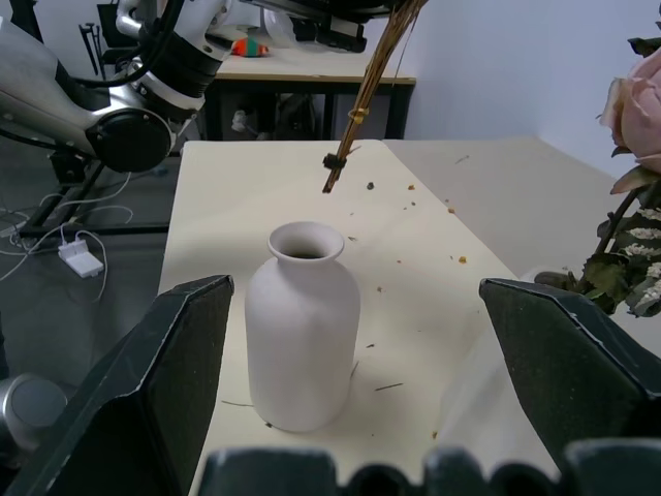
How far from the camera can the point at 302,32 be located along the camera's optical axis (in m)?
0.24

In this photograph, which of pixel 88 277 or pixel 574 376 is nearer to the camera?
pixel 574 376

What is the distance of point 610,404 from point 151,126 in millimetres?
371

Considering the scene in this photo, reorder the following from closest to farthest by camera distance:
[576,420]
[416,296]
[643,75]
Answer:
[576,420] → [643,75] → [416,296]

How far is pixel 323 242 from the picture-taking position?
256 mm

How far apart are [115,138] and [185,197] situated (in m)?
0.23

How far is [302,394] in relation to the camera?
0.859 feet

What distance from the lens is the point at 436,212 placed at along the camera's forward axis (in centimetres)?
58.5

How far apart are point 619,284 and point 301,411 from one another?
19.9 cm

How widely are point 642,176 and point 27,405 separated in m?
0.49

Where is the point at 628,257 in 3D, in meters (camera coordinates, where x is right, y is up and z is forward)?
(0.111, -0.004, 0.151)

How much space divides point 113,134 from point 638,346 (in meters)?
0.38

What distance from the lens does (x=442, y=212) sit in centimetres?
58.6

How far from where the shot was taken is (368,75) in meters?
0.21

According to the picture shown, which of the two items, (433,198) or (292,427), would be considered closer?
(292,427)

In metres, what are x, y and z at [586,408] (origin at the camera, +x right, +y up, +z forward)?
(0.043, -0.027, 0.068)

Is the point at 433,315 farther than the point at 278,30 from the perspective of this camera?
Yes

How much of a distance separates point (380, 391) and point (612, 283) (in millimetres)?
204

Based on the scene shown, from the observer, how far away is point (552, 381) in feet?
0.25

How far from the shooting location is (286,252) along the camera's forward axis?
0.26 metres

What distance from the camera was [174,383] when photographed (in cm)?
6.5

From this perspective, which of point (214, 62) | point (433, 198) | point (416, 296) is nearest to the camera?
point (214, 62)

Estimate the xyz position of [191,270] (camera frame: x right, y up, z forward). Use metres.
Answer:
(-0.143, -0.026, 0.433)
